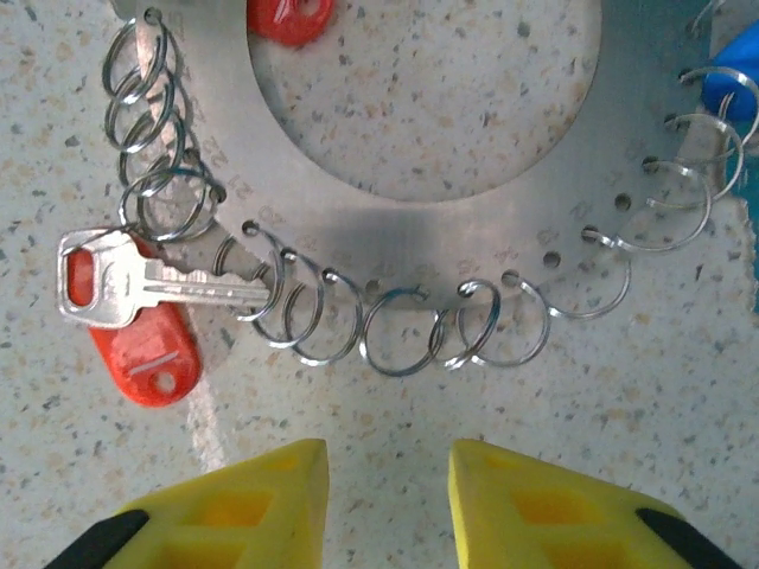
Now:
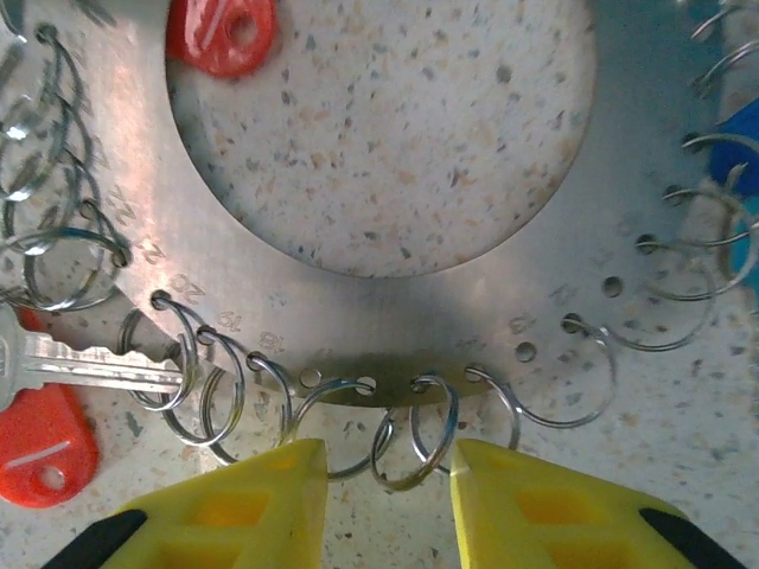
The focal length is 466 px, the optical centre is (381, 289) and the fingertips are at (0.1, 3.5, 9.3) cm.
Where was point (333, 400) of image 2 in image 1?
[393, 307]
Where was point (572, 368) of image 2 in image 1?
[592, 273]
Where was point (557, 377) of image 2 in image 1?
[580, 282]
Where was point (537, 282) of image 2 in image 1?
[558, 201]
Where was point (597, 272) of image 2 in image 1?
[609, 190]
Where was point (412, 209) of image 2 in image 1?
[451, 147]
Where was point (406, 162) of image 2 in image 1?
[444, 109]
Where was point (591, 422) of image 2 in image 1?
[610, 320]
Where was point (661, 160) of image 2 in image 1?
[660, 94]
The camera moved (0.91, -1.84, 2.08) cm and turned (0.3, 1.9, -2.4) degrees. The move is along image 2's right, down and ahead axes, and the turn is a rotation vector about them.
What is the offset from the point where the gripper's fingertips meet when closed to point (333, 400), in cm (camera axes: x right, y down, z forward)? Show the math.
Match in image 1: (393, 307)
Lens distortion: small
Without the rotation = (393, 307) rotated by (-0.3, -1.9, 2.4) degrees = (377, 310)
Parallax in y = 310 - 400 = -90 px
Pixels from centre = 310 - 289 = 21 px
Depth = (focal length · move down - pixels from centre · move ahead) / parallax = (466 · (-1.84) - 21 · 2.08) / (-90) = (-857.44 - 43.68) / (-90) = -901.12 / (-90) = 10.0 cm
Right of the camera = (x - centre x) · depth / focal length = (333 - 381) · 10.0 / 466 = -1.0 cm
Down from the camera = (y - centre y) · depth / focal length = (400 - 289) · 10.0 / 466 = 2.4 cm
Offset = (right, down, depth) - fingertips = (-1.0, 2.4, 10.0) - (0.1, 3.5, 9.3) = (-1.1, -1.1, 0.7) cm
Between the fingers? maybe
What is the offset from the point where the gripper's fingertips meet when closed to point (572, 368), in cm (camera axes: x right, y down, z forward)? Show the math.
Match in image 1: (592, 273)
Lens distortion: small
Without the rotation = (592, 273) rotated by (-0.3, -1.9, 2.4) degrees = (574, 284)
Parallax in y = 284 - 368 = -84 px
Pixels from centre = 284 - 289 = -5 px
Depth = (focal length · move down - pixels from centre · move ahead) / parallax = (466 · (-1.84) - (-5) · 2.08) / (-84) = (-857.44 - (-10.4)) / (-84) = -847.04 / (-84) = 10.1 cm
Right of the camera = (x - centre x) · depth / focal length = (572 - 381) · 10.1 / 466 = 4.1 cm
Down from the camera = (y - centre y) · depth / focal length = (368 - 289) · 10.1 / 466 = 1.7 cm
Offset = (right, down, depth) - fingertips = (4.1, 1.7, 10.1) - (0.1, 3.5, 9.3) = (4.0, -1.8, 0.8) cm
Between the fingers? no
